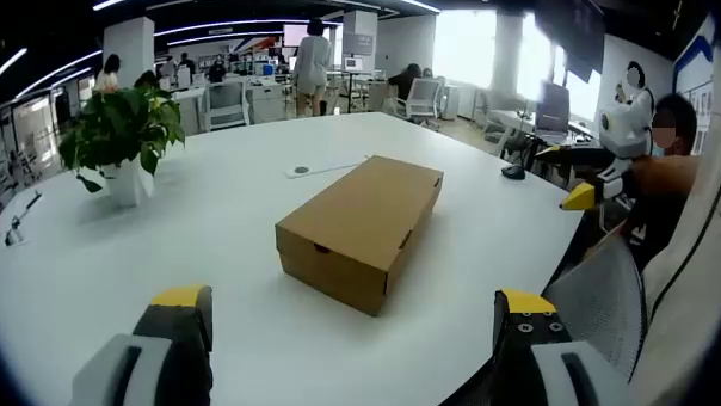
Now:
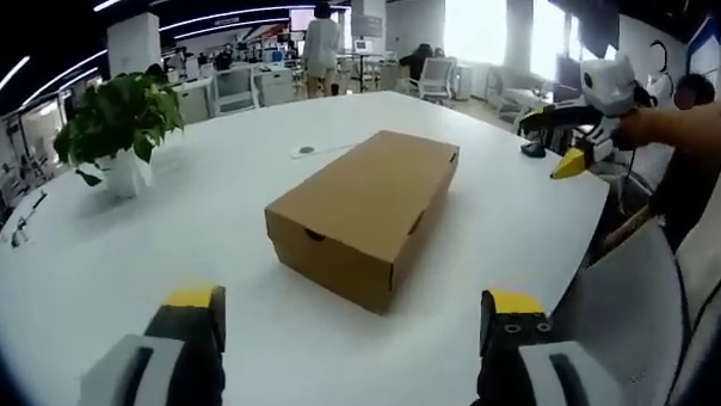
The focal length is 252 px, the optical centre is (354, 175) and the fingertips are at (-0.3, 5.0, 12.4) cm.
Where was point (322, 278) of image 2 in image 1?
[324, 286]
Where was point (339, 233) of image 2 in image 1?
[341, 247]
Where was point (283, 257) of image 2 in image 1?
[288, 268]
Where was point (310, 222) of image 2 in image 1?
[317, 237]
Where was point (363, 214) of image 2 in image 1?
[361, 231]
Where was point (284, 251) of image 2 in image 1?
[290, 262]
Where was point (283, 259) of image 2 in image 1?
[288, 270]
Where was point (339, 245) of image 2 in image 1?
[341, 257]
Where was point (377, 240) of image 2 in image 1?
[373, 252]
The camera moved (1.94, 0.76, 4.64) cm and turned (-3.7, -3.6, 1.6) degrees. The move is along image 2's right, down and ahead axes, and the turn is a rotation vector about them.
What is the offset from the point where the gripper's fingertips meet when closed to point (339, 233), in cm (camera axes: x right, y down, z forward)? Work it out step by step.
Match in image 1: (341, 247)
Lens distortion: small
Corrected for the turn = (341, 247) rotated by (3.7, 3.6, -1.6) degrees = (359, 230)
Shift in x = 359 - 339 = 20 px
Pixels from centre = 359 - 354 = 5 px
Depth = (focal length · move right - pixels from centre · move ahead) / shift = (252 · 1.94 - 5 · 4.64) / 20 = (488.88 - 23.2) / 20 = 465.68 / 20 = 23.3 cm
Right of the camera = (x - centre x) · depth / focal length = (339 - 354) · 23.3 / 252 = -1.4 cm
Down from the camera = (y - centre y) · depth / focal length = (233 - 175) · 23.3 / 252 = 5.4 cm
Offset = (right, down, depth) - fingertips = (-1.4, 5.4, 23.3) - (-0.3, 5.0, 12.4) = (-1.1, 0.4, 10.9) cm
If I closed now, would that point be between the fingertips? no
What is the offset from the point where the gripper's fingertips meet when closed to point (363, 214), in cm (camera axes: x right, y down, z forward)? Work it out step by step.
Match in image 1: (361, 231)
Lens distortion: small
Corrected for the turn = (361, 231) rotated by (3.7, 3.6, -1.6) degrees = (378, 214)
Shift in x = 378 - 363 = 15 px
Pixels from centre = 378 - 354 = 24 px
Depth = (focal length · move right - pixels from centre · move ahead) / shift = (252 · 1.94 - 24 · 4.64) / 15 = (488.88 - 111.36) / 15 = 377.52 / 15 = 25.2 cm
Right of the camera = (x - centre x) · depth / focal length = (363 - 354) · 25.2 / 252 = 0.9 cm
Down from the camera = (y - centre y) · depth / focal length = (214 - 175) · 25.2 / 252 = 3.9 cm
Offset = (right, down, depth) - fingertips = (0.9, 3.9, 25.2) - (-0.3, 5.0, 12.4) = (1.2, -1.1, 12.8) cm
If I closed now, would that point be between the fingertips? no
